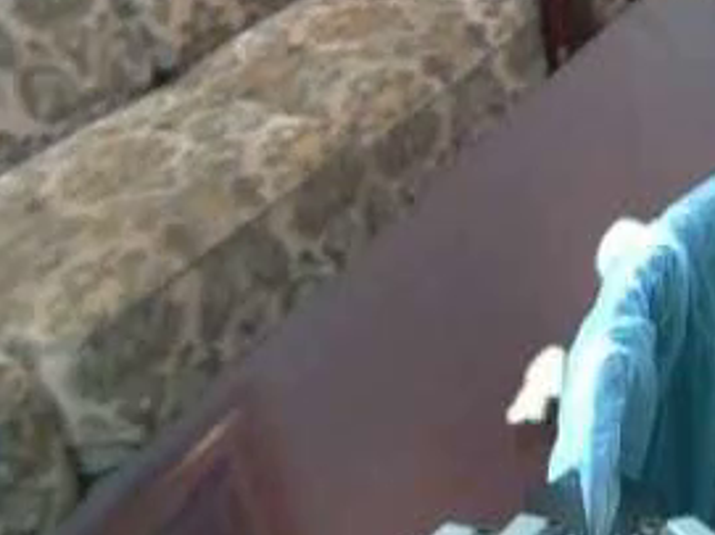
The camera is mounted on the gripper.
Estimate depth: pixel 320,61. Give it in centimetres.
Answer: 169.7 centimetres
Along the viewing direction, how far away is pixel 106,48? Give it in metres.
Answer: 1.804 metres
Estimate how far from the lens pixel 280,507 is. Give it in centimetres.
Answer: 81.4 centimetres
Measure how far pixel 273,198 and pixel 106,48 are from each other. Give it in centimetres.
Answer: 59.1 centimetres
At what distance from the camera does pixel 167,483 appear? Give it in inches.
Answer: 35.4 inches
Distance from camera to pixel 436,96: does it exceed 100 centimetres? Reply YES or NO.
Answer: YES
